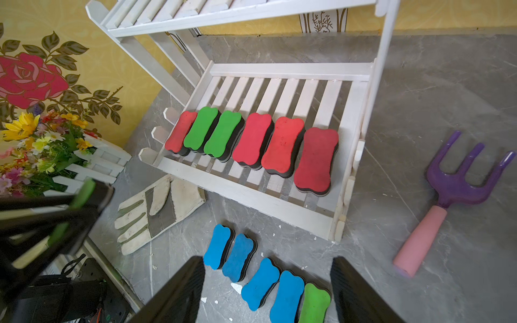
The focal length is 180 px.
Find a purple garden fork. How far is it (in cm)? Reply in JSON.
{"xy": [455, 191], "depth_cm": 26.4}
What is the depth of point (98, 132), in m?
0.583
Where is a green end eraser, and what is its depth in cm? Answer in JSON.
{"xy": [207, 119], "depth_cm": 28.5}
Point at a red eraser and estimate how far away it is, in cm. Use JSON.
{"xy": [320, 140], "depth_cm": 20.8}
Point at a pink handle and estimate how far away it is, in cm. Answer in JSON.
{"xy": [410, 257], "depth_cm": 24.5}
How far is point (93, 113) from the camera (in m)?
0.560
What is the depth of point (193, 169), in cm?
26.9
